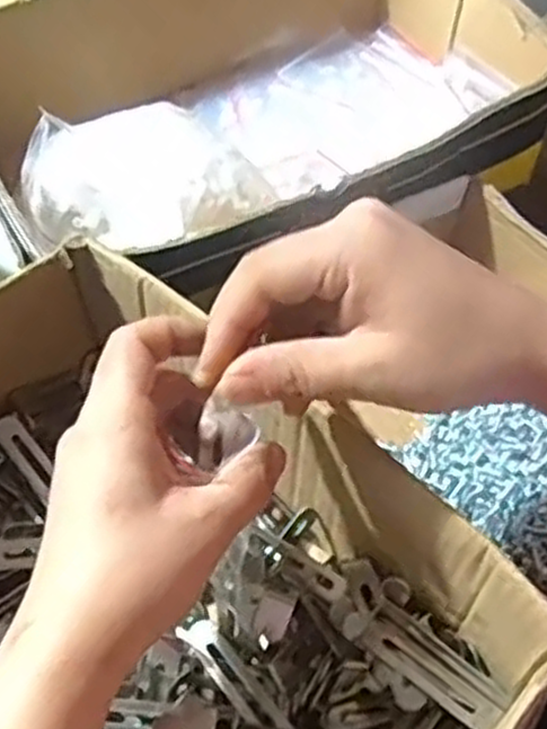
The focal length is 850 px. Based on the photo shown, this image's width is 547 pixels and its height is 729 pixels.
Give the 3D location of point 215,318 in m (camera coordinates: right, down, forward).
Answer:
(-0.020, -0.016, 0.295)

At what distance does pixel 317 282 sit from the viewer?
0.284m

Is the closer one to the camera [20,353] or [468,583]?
[468,583]

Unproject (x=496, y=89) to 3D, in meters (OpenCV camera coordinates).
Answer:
(0.151, -0.185, 0.575)

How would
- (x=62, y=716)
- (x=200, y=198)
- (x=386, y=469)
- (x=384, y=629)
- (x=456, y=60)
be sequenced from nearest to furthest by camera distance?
1. (x=62, y=716)
2. (x=386, y=469)
3. (x=384, y=629)
4. (x=200, y=198)
5. (x=456, y=60)

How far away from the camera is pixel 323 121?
61.0 centimetres

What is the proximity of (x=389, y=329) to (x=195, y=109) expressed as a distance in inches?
15.85

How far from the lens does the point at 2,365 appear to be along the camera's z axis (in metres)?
0.445

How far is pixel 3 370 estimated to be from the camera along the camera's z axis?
447 mm

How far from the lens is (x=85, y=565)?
275 mm

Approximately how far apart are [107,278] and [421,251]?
19.3 centimetres

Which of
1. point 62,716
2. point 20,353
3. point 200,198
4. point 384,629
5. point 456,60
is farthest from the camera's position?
point 456,60

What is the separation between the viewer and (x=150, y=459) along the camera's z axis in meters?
0.293

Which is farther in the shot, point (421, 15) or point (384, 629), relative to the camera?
point (421, 15)

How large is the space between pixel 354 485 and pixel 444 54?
36.9 cm

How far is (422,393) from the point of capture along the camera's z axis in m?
0.292

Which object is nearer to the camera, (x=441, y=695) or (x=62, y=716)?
(x=62, y=716)

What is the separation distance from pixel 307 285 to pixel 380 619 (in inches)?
7.29

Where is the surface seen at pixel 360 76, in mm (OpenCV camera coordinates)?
(65, -216, 637)

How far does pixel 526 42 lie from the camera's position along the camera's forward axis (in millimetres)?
524

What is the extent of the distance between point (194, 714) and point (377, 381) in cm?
17.7

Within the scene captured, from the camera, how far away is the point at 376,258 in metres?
0.278

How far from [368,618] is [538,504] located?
122 millimetres
